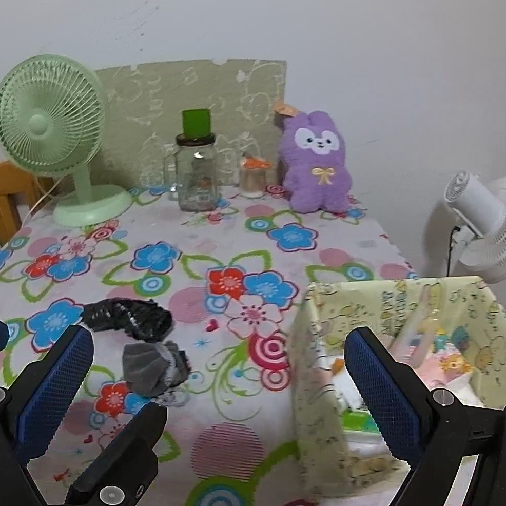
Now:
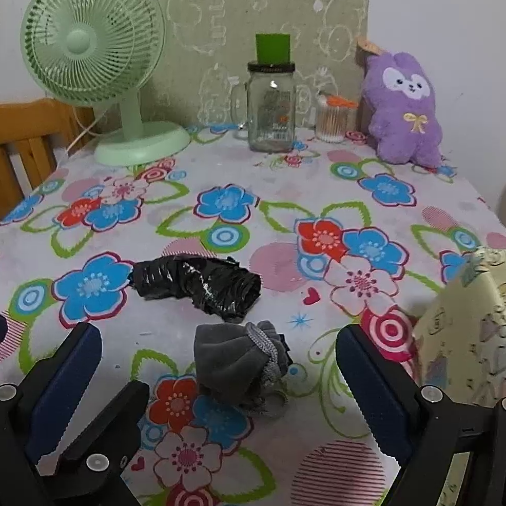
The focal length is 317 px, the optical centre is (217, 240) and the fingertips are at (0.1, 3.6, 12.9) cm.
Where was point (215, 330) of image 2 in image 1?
[135, 347]
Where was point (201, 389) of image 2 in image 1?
[128, 387]
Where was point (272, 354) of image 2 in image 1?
[171, 361]
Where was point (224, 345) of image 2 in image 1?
[139, 356]
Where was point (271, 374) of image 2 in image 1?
[170, 374]
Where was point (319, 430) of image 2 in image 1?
[211, 416]
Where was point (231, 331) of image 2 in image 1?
[145, 347]
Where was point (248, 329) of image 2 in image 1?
[156, 345]
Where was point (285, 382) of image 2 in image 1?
[188, 384]
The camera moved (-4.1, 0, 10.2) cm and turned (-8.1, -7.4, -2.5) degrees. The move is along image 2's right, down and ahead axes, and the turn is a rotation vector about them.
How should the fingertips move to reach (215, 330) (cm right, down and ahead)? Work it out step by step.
In image 1: (135, 347)
Lens distortion: too large to triangulate
Depth by eye ≈ 19.0 cm
Right of the camera = (x − centre x) × depth / focal length = (215 − 217) × 19.0 / 317 = -0.1 cm
Down from the camera = (y − centre y) × depth / focal length = (330 − 240) × 19.0 / 317 = 5.4 cm
Offset = (right, down, depth) − fingertips = (-0.1, 5.4, 19.0) − (0.1, 3.6, 12.9) = (-0.2, 1.8, 6.1) cm
Between the fingers? no
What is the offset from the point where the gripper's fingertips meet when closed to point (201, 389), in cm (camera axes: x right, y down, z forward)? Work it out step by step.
In image 1: (128, 387)
Lens distortion: too large to triangulate
Depth by eye ≈ 19.3 cm
Right of the camera ≈ -1.1 cm
Down from the camera ≈ 9.8 cm
Offset = (right, down, depth) − fingertips = (-1.1, 9.8, 19.3) − (0.1, 3.6, 12.9) = (-1.2, 6.2, 6.4) cm
Between the fingers? no
